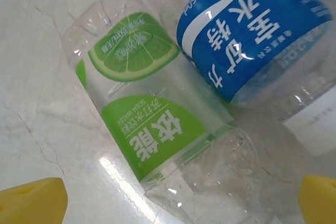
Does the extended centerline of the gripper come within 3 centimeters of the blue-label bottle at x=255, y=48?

no

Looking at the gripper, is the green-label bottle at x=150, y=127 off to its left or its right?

left

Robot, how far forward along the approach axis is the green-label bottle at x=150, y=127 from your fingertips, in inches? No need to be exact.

1 inch

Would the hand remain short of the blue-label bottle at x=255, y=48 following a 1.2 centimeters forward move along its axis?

yes

